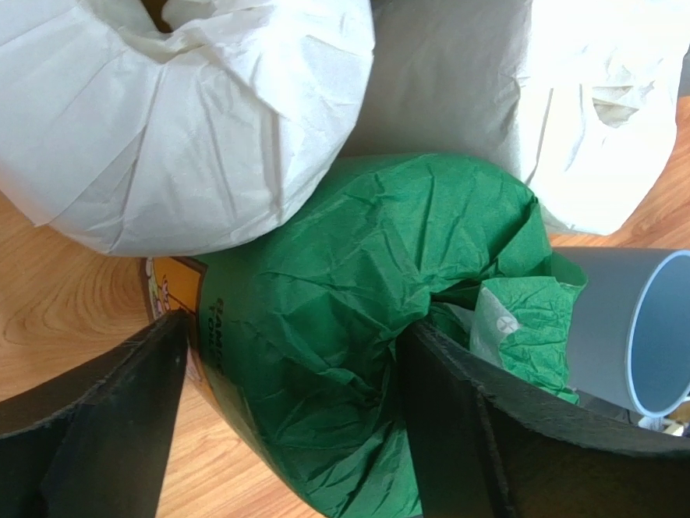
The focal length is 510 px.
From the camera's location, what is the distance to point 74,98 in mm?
83

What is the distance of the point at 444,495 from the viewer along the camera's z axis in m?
0.104

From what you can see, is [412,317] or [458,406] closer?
[458,406]

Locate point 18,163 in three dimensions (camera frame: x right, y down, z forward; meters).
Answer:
(-0.057, -0.017, 0.082)

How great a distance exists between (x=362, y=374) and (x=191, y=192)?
59 mm

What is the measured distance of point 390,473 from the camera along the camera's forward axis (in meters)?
0.132

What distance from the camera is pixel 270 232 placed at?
121 millimetres

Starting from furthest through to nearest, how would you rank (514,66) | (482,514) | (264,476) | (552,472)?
(264,476) → (514,66) → (482,514) → (552,472)

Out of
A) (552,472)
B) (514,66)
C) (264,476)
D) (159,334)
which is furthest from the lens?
(264,476)

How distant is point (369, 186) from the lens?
12.7 centimetres

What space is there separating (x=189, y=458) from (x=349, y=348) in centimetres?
14.2

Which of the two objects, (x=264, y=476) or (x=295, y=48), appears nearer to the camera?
(x=295, y=48)

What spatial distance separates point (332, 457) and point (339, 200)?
0.204 ft

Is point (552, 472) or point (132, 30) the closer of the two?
point (552, 472)

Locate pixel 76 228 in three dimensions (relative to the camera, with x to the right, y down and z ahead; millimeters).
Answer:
(-51, -6, 91)

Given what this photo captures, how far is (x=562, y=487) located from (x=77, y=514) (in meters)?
0.065

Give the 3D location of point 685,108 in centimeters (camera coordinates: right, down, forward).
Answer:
(28.5, -12.7, 45.6)

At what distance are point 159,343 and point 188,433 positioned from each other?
126mm

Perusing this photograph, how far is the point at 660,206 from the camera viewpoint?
452 millimetres

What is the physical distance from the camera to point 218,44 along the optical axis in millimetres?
92

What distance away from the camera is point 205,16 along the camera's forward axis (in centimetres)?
10.3

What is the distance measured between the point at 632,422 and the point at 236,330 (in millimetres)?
431

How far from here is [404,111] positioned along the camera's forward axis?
19.1 centimetres
